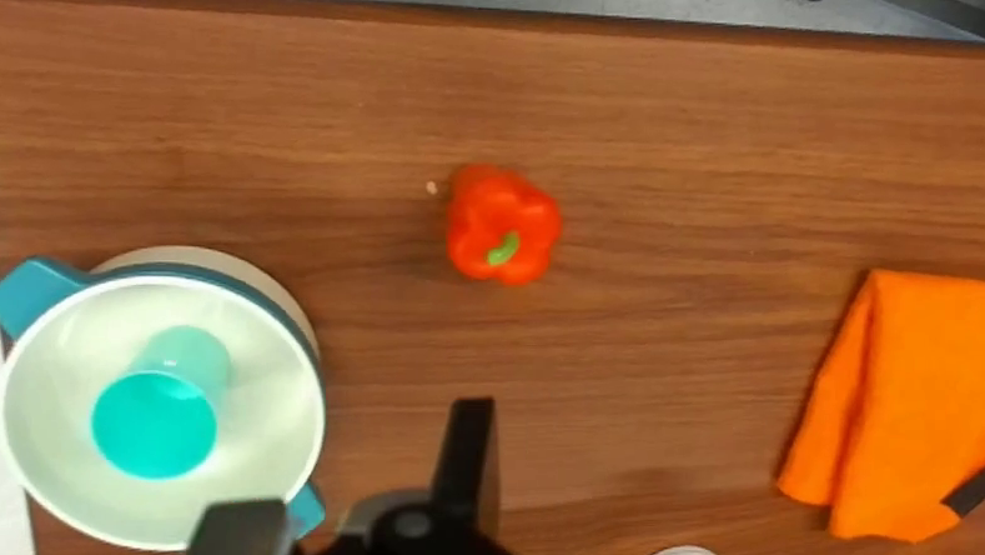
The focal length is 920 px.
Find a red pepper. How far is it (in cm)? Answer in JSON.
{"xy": [504, 221], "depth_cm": 37.6}
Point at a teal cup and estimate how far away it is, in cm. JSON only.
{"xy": [155, 413], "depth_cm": 36.2}
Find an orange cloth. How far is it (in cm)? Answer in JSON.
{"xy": [949, 340], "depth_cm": 48.3}
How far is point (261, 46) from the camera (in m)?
0.384
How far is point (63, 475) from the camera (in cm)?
39.2
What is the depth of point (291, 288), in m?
0.424
